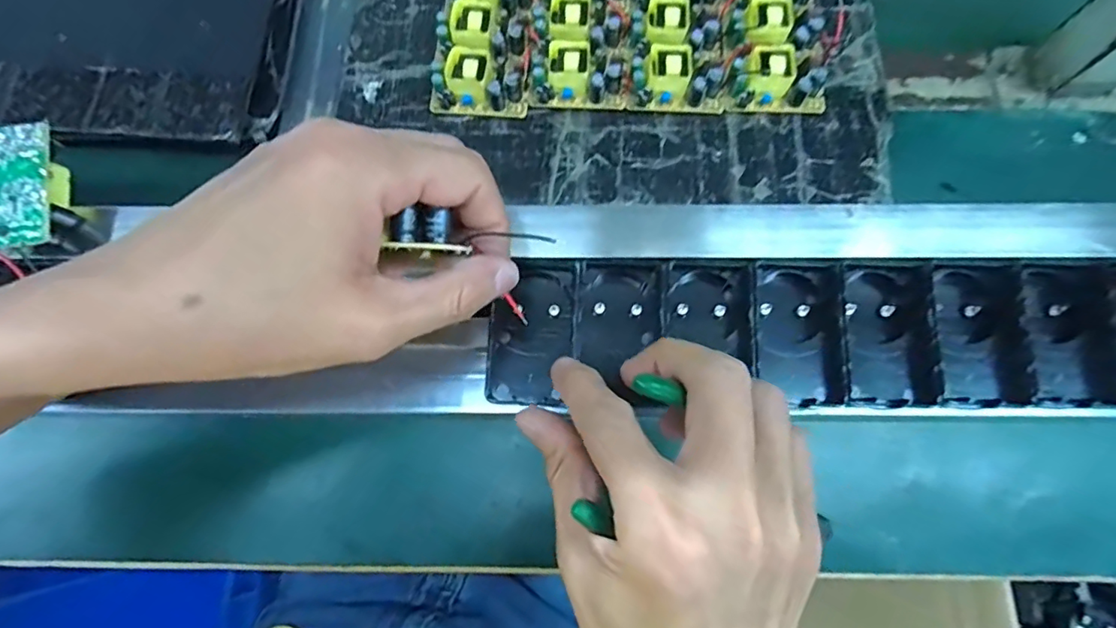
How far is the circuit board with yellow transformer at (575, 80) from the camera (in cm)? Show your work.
Opposite edges: (545, 104), (624, 104)
Real span ~ 5.1 cm
Span in pixels = 624 - 545 = 79 px
Focal length ~ 540 px
Distance = focal length * real span / span in pixels = 540 * 5.1 / 79 = 34.9 cm
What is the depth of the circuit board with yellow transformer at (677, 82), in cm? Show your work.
Opposite edges: (632, 104), (721, 104)
Real span ~ 5.8 cm
Span in pixels = 721 - 632 = 89 px
Distance = focal length * real span / span in pixels = 540 * 5.8 / 89 = 35.2 cm
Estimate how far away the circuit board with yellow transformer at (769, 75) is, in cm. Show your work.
Opposite edges: (726, 103), (824, 103)
Real span ~ 6.3 cm
Span in pixels = 824 - 726 = 98 px
Distance = focal length * real span / span in pixels = 540 * 6.3 / 98 = 34.7 cm
